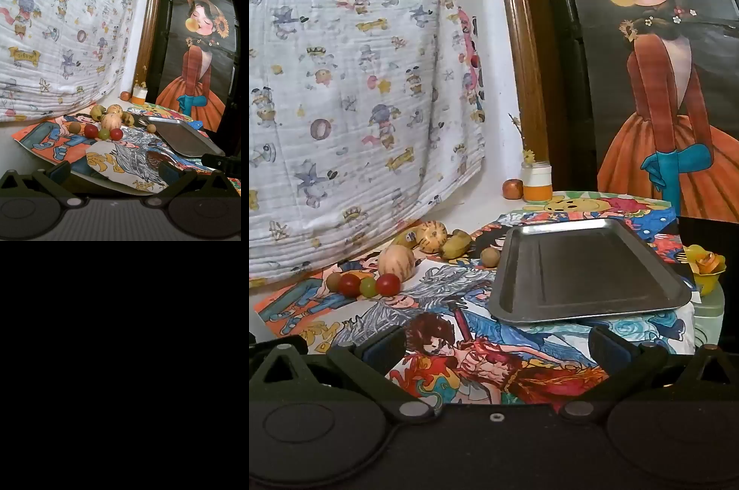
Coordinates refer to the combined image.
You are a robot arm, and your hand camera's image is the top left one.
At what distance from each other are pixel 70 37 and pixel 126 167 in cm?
30.0

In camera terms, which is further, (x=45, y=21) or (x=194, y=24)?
(x=194, y=24)

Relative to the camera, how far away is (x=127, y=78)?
0.861 metres

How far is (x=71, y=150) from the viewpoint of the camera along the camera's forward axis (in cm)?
23.1

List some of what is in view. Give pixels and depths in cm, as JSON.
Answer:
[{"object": "cartoon-print blanket", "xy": [38, 61], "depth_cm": 21.1}, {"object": "fruits", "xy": [109, 122], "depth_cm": 32.8}]

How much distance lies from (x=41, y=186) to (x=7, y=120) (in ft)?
0.656

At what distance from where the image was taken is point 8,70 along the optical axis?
15.6 centimetres

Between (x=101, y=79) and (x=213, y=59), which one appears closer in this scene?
(x=101, y=79)

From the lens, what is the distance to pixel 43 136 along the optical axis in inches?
9.71

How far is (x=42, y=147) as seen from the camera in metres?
0.214

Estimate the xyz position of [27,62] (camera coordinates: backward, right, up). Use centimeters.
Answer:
(-18.7, -16.1, 10.7)

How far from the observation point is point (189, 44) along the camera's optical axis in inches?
33.77

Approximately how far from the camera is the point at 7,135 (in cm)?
19.7

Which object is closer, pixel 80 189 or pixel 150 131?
pixel 80 189

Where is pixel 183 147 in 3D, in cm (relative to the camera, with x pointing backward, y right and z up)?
(-35.0, 17.7, -7.3)

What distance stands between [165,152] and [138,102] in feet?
1.729

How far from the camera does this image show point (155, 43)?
0.939m

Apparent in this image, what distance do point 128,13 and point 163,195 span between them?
0.783 m
